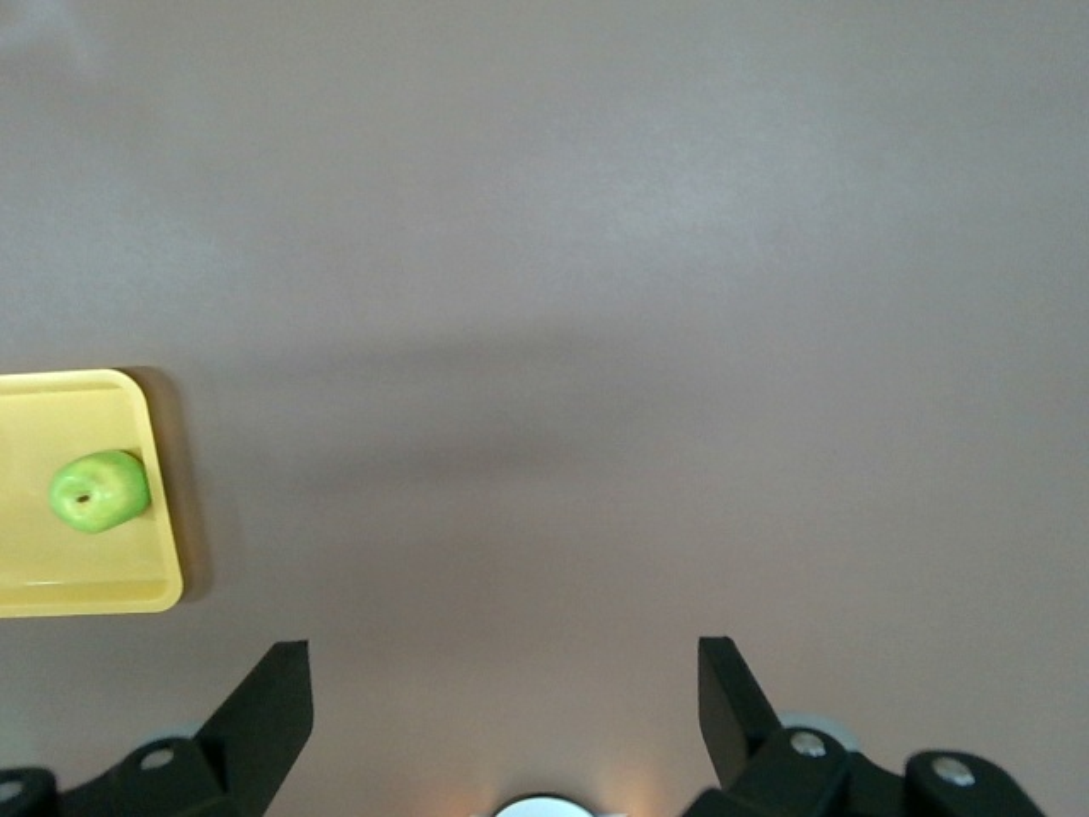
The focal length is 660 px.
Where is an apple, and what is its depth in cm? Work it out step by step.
Location: (99, 492)
Endpoints: (81, 456), (116, 526)
Size in the image = √((116 − 81)² + (526 − 456)²) = 78 px
True size ≈ 7.5 cm
Distance = focal length × true size ÷ size in the image = 660 × 7.5 ÷ 78 = 63.5 cm
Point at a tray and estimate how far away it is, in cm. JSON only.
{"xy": [160, 509], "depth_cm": 66.4}
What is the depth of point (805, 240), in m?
0.60
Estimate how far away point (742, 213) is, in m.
0.60
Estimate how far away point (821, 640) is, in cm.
68.9
